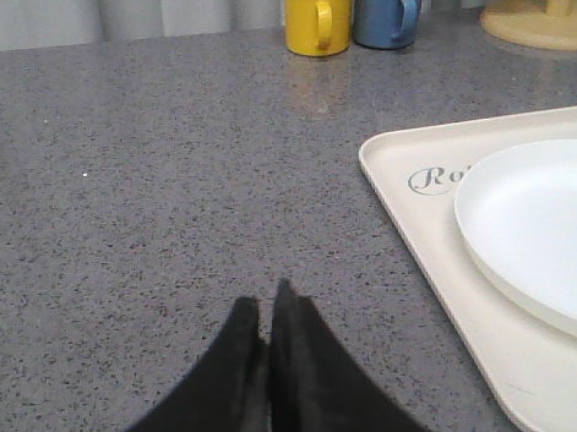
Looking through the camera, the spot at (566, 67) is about fifty-eight centimetres away.
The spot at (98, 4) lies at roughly sixty-six centimetres from the camera.
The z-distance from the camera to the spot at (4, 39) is sixty-five centimetres.
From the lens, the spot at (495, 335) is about thirty-one centimetres away.
